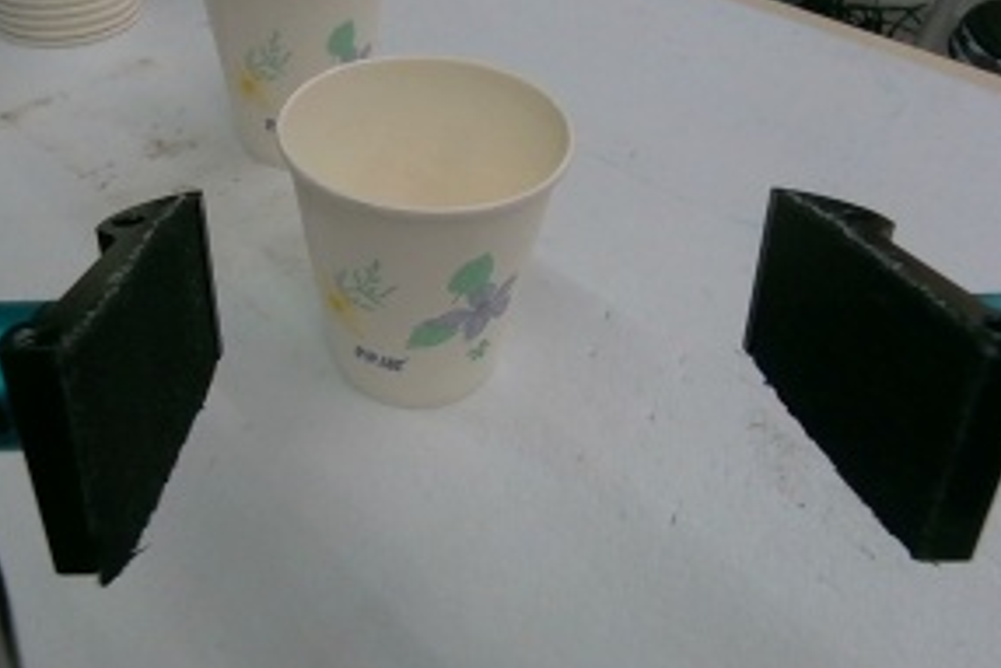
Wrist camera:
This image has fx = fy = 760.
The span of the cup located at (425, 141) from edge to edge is 2.4 in.
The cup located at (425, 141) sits 8.8 in from the camera.
